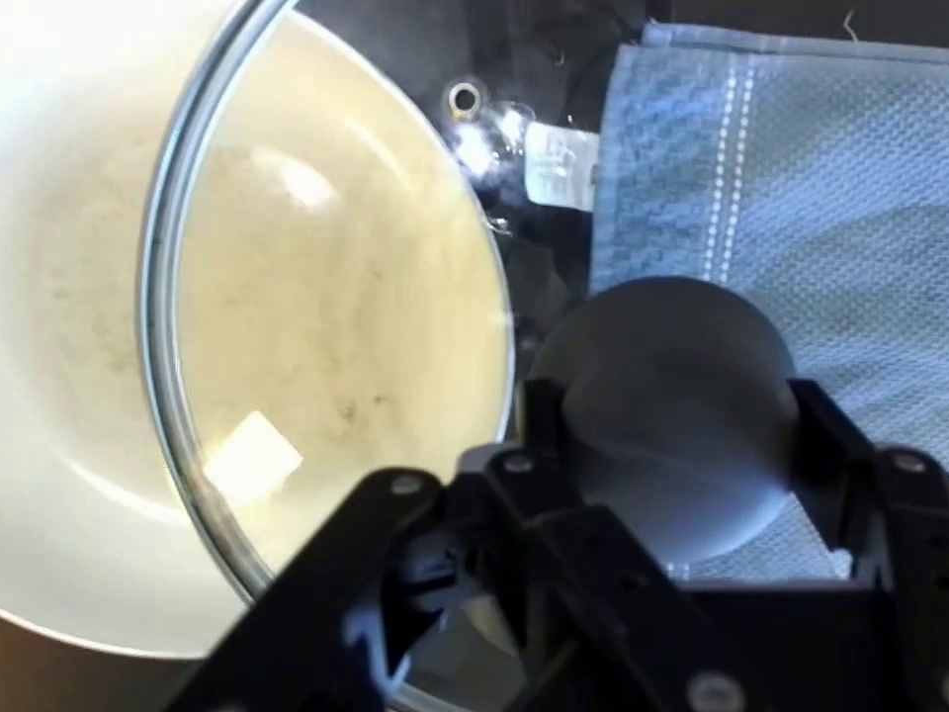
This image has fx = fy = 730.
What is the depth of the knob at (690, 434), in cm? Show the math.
Physical size ~ 6.2 cm
Edges: (627, 282), (737, 547)
Apparent size = sqrt((737 - 627)**2 + (547 - 282)**2) = 287 px
Depth = focal length * physical size / apparent size = 730 * 6.2 / 287 = 15.8 cm
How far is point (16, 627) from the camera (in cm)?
36.7
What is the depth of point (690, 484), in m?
0.146
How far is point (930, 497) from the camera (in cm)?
11.6
